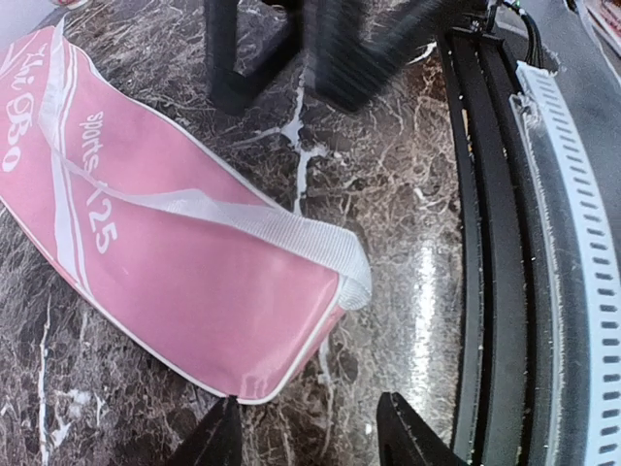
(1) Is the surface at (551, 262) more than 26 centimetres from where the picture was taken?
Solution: No.
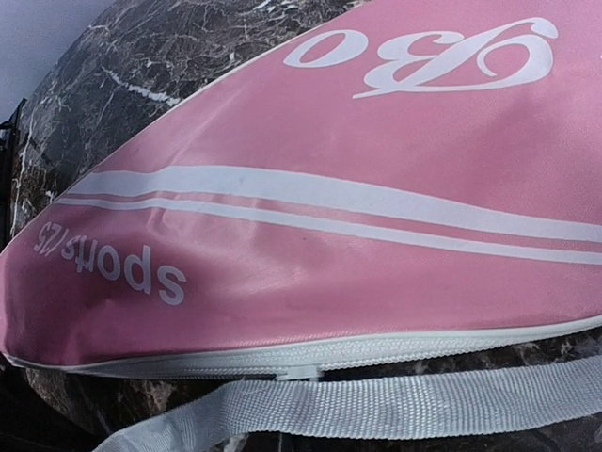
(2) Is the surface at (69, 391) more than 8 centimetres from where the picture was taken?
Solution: Yes.
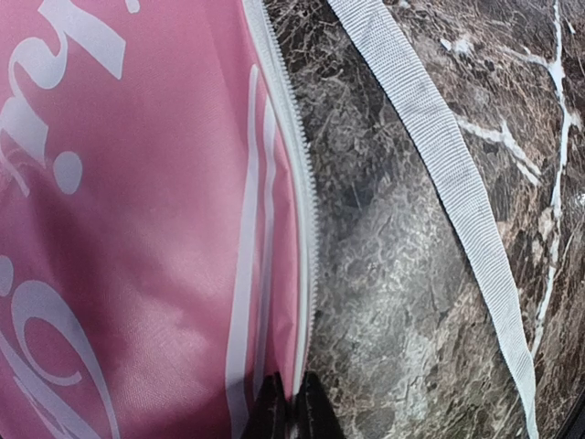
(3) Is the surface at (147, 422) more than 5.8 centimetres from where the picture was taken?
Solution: Yes.
